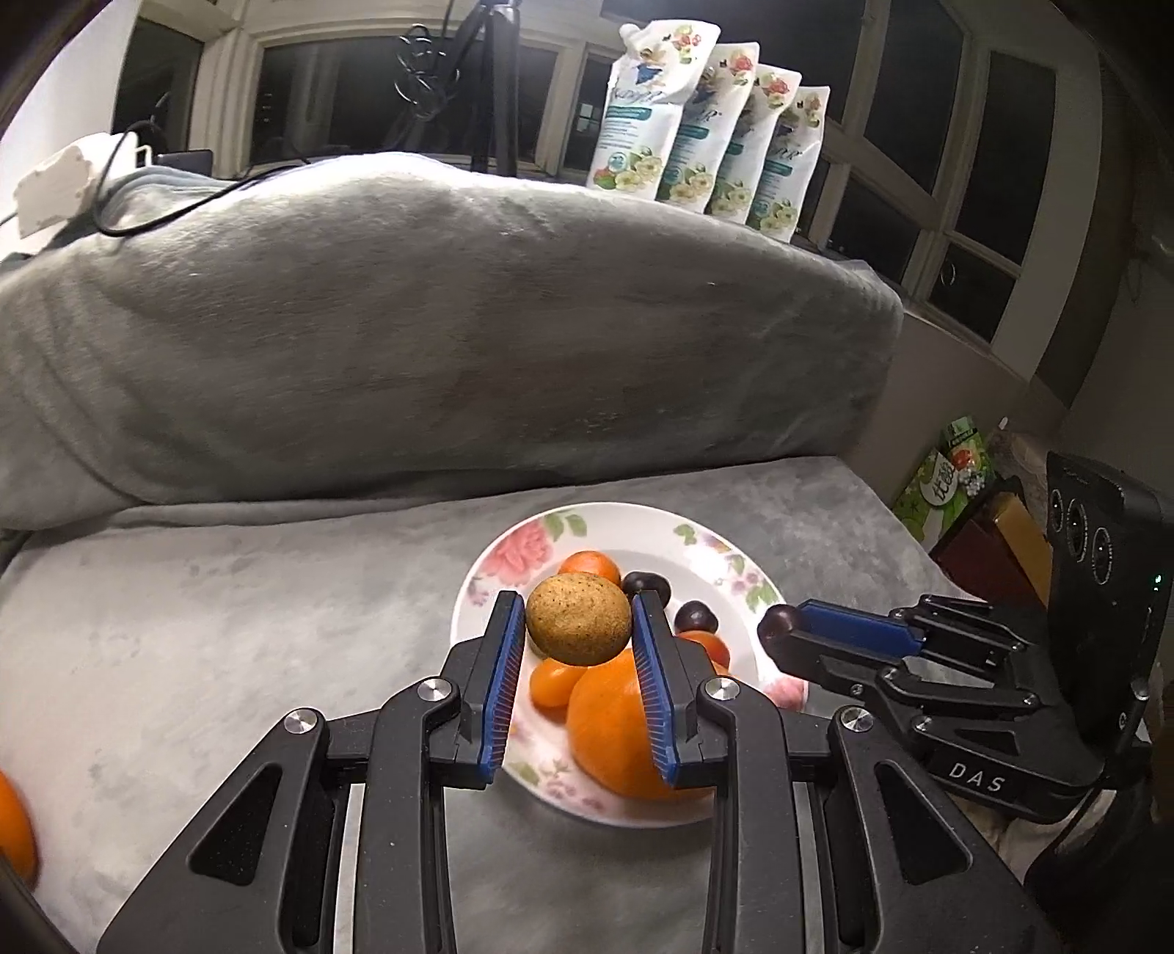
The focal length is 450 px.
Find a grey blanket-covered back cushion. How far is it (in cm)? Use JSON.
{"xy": [393, 326], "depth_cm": 20.0}
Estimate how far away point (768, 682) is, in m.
0.20
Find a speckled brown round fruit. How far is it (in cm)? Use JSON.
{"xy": [577, 614], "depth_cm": 11.1}
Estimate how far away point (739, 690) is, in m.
0.08
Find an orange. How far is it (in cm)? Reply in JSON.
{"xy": [605, 713], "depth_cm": 14.4}
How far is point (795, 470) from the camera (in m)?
0.40
